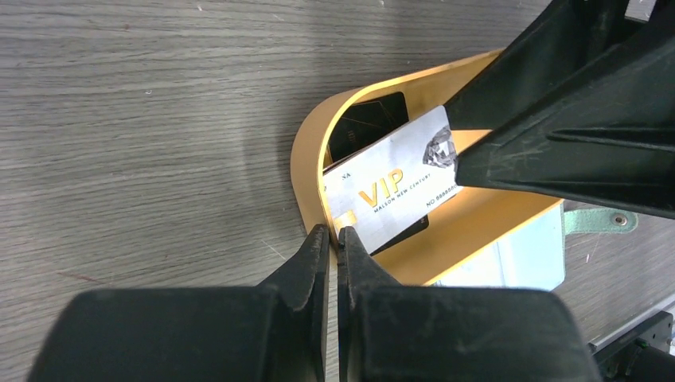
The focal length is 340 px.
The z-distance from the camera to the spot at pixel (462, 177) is 5.4 in.
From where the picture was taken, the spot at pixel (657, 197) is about 4.7 in away.
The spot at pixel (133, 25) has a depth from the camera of 5.4 in.
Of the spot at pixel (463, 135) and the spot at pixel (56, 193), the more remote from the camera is the spot at pixel (463, 135).
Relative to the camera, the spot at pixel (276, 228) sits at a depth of 6.9 in.
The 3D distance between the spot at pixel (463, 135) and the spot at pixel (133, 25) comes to 7.3 in.
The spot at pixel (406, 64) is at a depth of 7.8 in.
